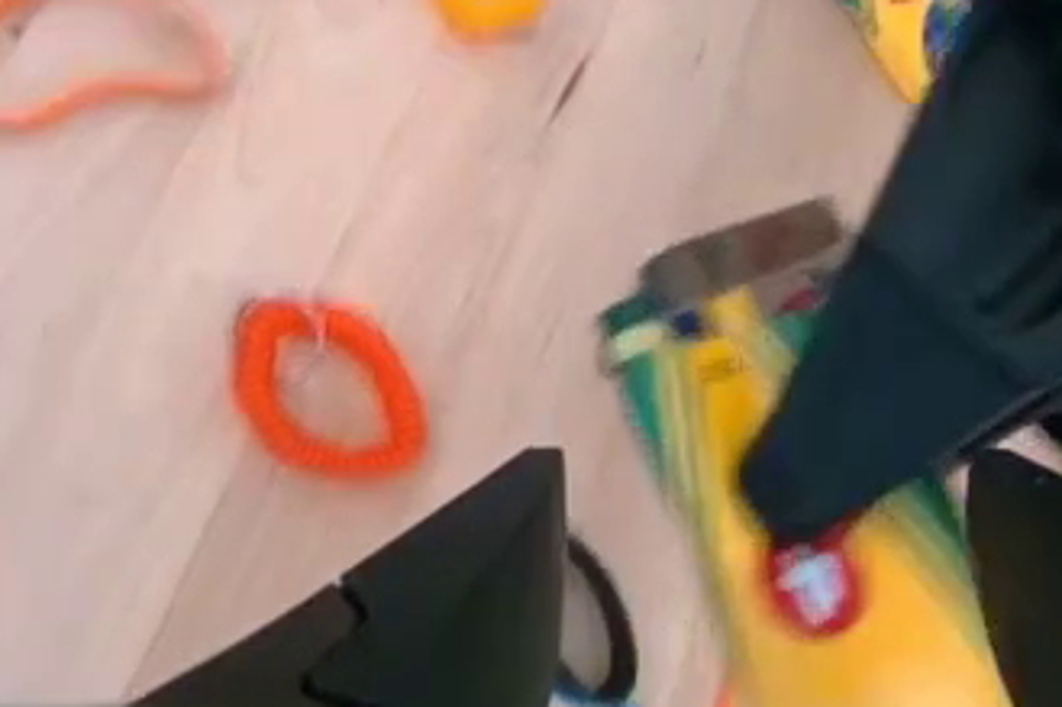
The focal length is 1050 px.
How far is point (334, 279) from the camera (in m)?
0.293
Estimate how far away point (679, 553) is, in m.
0.323
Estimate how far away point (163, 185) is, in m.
0.278
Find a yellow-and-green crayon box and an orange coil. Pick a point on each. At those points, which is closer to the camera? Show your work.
Yellow-and-green crayon box: at (869, 682), depth ≈ 13.1 cm
Orange coil: at (275, 321), depth ≈ 27.7 cm
Compare the depths: 13.1 < 27.7
Answer: yellow-and-green crayon box
